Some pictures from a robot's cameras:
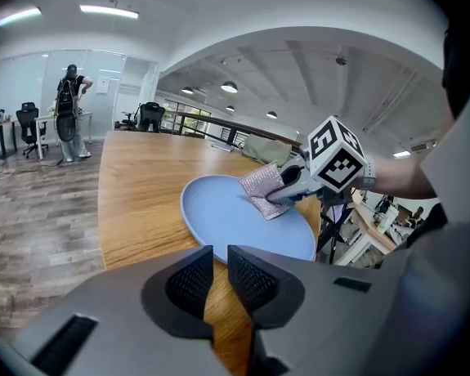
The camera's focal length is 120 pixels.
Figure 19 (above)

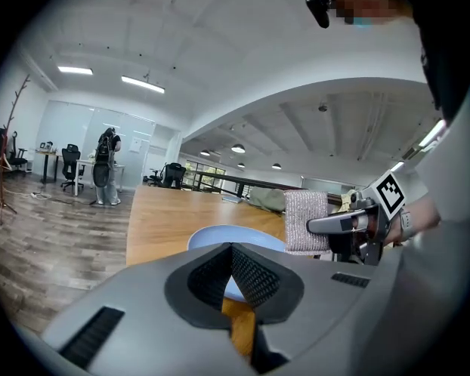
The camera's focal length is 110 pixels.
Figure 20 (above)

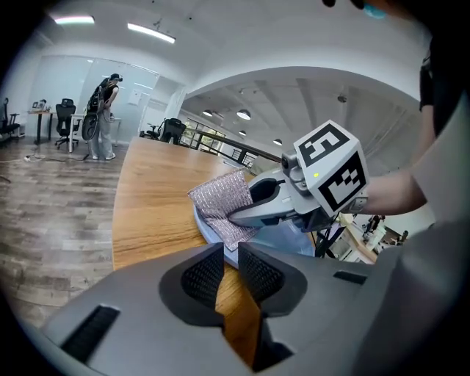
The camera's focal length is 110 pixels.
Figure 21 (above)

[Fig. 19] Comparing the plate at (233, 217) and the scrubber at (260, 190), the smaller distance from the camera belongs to the plate.
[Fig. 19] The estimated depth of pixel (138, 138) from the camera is 0.49 m.
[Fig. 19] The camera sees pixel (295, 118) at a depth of 5.38 m.
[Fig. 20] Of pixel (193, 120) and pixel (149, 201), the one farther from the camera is pixel (193, 120).
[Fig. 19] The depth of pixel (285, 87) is 4.21 m.
